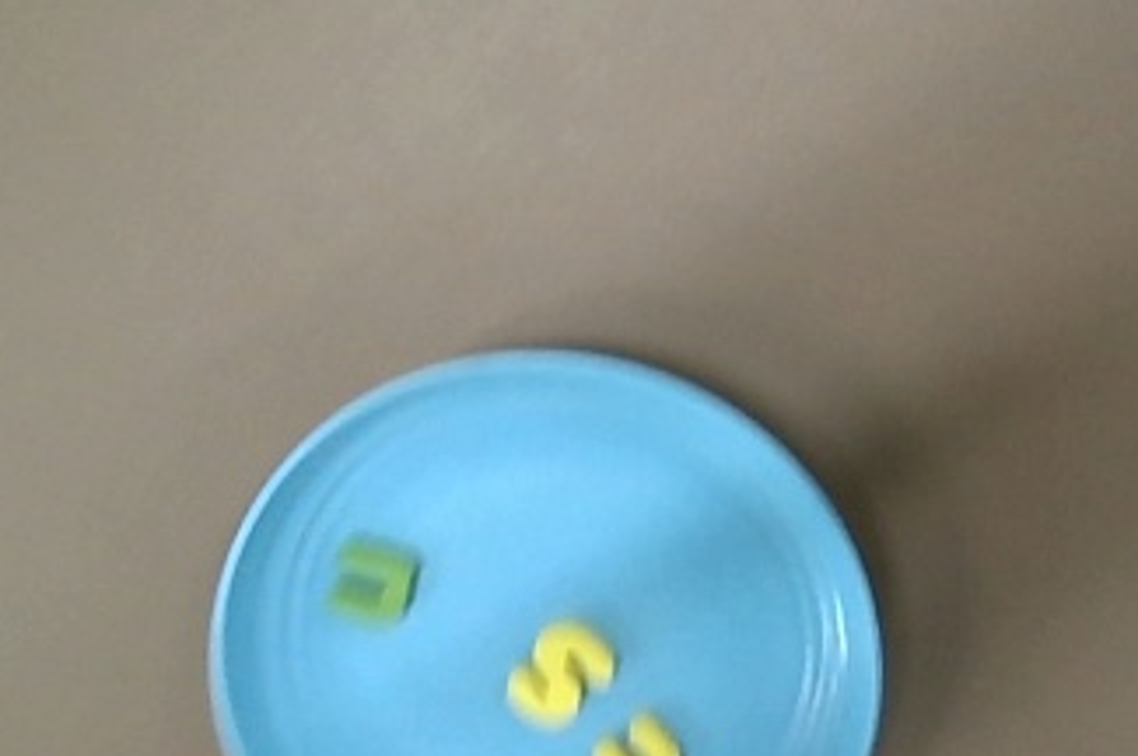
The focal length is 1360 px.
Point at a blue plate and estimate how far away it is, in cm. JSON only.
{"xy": [547, 624], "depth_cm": 41.5}
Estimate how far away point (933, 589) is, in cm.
42.0
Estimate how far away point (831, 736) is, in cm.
41.3
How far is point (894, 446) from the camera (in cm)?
40.8
